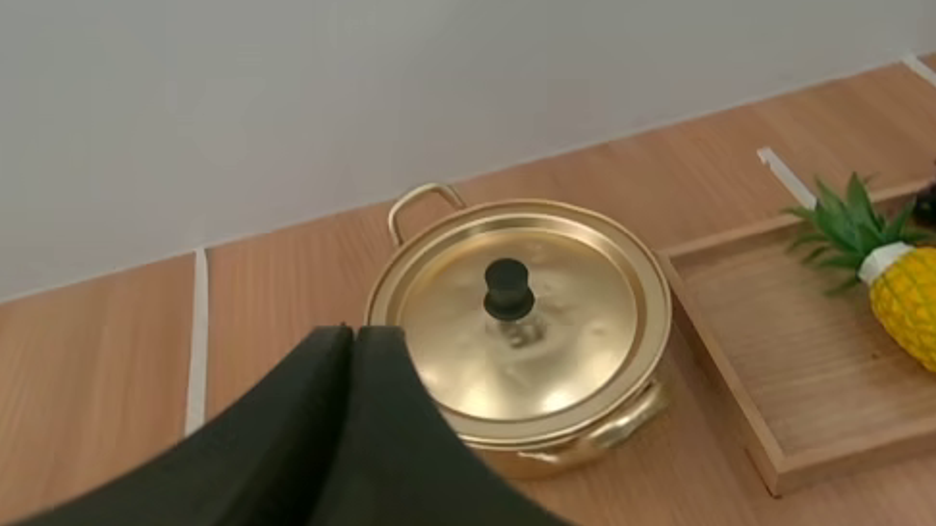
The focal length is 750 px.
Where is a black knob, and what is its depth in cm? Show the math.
Pixel: (507, 301)
Edge pixels: (509, 259), (509, 320)
Span in the image = 320 - 259 = 61 px
Actual span: about 3.3 cm
Depth = focal length * actual span / span in the image = 750 * 3.3 / 61 = 40.6 cm
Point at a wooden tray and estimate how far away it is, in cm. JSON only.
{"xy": [832, 401], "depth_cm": 40.5}
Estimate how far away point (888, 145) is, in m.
0.555
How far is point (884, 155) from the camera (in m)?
0.549
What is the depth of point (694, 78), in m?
0.597
